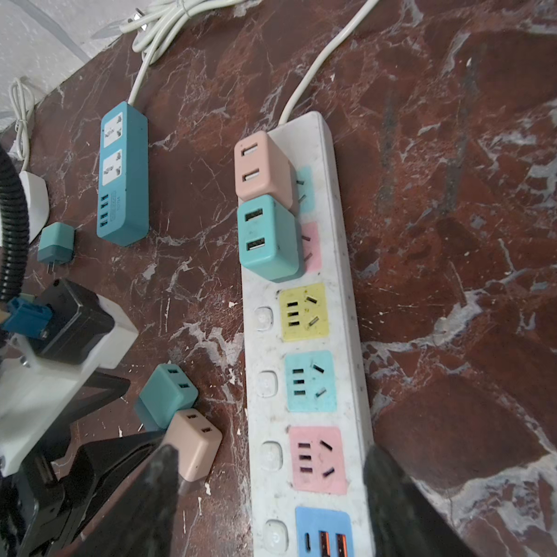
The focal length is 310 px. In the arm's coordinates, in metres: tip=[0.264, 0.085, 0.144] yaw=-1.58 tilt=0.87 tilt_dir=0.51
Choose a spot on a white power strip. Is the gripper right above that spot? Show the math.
White power strip: at (256, 346)
Going straight down, the gripper lands at: (357, 415)
Error right in the picture ≈ -0.068 m
Error up in the picture ≈ 0.040 m
Picture right, in the arm's axes = (cos(yaw), sin(yaw)) = (cos(-1.58), sin(-1.58)) = (-0.009, -1.000)
Picture up, in the arm's axes = (-sin(yaw), cos(yaw)) = (1.000, -0.009)
Move = error right × picture right + error up × picture up = -0.068 × (-0.009, -1.000) + 0.040 × (1.000, -0.009) = (0.041, 0.068) m
Target = tip + move = (0.264, 0.085) + (0.041, 0.068) = (0.305, 0.153) m
Distance to move = √(0.041² + 0.068²) = 0.079 m
Lined up (within 0.02 m)? 0.079 ≥ 0.02, so no
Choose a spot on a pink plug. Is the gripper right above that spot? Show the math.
Pink plug: at (261, 168)
Going straight down, the gripper lands at: (357, 415)
Error right in the picture ≈ -0.035 m
Error up in the picture ≈ 0.138 m
Picture right, in the arm's axes = (cos(yaw), sin(yaw)) = (cos(-1.58), sin(-1.58)) = (-0.009, -1.000)
Picture up, in the arm's axes = (-sin(yaw), cos(yaw)) = (1.000, -0.009)
Move = error right × picture right + error up × picture up = -0.035 × (-0.009, -1.000) + 0.138 × (1.000, -0.009) = (0.138, 0.034) m
Target = tip + move = (0.264, 0.085) + (0.138, 0.034) = (0.402, 0.119) m
Distance to move = √(0.138² + 0.034²) = 0.142 m
Lined up (within 0.02 m)? 0.142 ≥ 0.02, so no
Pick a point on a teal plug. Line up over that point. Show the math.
Teal plug: at (268, 235)
Going straight down, the gripper lands at: (357, 415)
Error right in the picture ≈ -0.032 m
Error up in the picture ≈ 0.096 m
Picture right, in the arm's axes = (cos(yaw), sin(yaw)) = (cos(-1.58), sin(-1.58)) = (-0.009, -1.000)
Picture up, in the arm's axes = (-sin(yaw), cos(yaw)) = (1.000, -0.009)
Move = error right × picture right + error up × picture up = -0.032 × (-0.009, -1.000) + 0.096 × (1.000, -0.009) = (0.096, 0.031) m
Target = tip + move = (0.264, 0.085) + (0.096, 0.031) = (0.360, 0.116) m
Distance to move = √(0.096² + 0.031²) = 0.101 m
Lined up before moving (within 0.02 m)? 0.101 ≥ 0.02, so no
